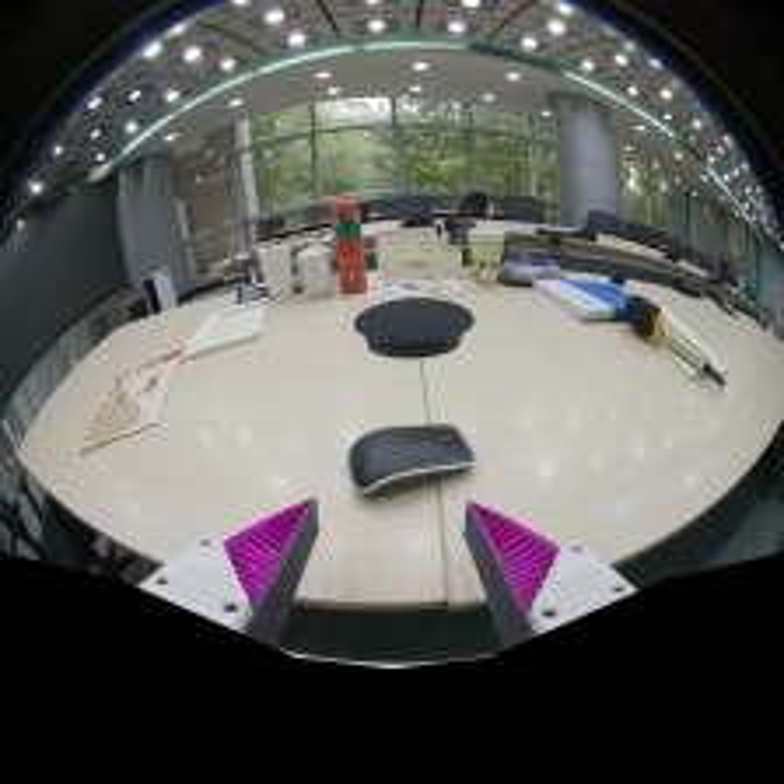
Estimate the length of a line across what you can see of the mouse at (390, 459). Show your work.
Physical size ≈ 10.2 cm
Edge pixels: (350, 470), (462, 440)
Size in the image = sqrt((462 - 350)^2 + (470 - 440)^2) = 116 px
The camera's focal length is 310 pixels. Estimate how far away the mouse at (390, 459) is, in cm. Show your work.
Distance from the camera = focal length * physical size / size in the image = 310 * 10.2 / 116 = 27.3 cm
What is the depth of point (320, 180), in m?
4.300
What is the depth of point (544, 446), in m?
0.275
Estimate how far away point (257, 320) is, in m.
0.594
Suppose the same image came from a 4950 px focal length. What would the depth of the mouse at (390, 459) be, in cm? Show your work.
Distance from the camera = focal length * physical size / size in the image = 4950 * 10.2 / 116 = 435.3 cm
